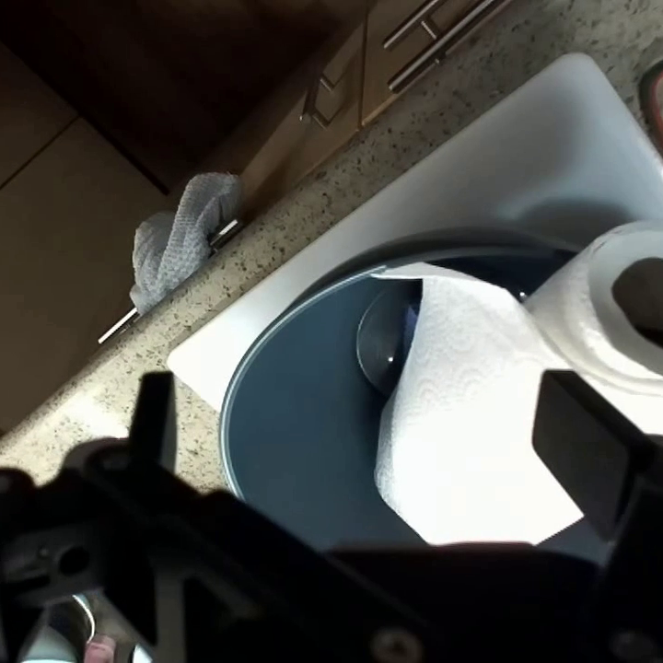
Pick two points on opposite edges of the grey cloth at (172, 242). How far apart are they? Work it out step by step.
Physical size ≈ 13.6 cm
Endpoints: (134, 277), (240, 183)
Size in the image = √((240 − 134)² + (277 − 183)²) = 142 px
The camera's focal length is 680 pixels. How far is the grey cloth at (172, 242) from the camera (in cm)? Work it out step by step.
Distance = focal length × physical size ÷ size in the image = 680 × 13.6 ÷ 142 = 65.1 cm
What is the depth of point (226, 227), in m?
0.576
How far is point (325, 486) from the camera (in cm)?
49.7
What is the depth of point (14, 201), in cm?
98.6
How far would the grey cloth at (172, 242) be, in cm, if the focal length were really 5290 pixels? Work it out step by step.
Distance = focal length × physical size ÷ size in the image = 5290 × 13.6 ÷ 142 = 506.6 cm
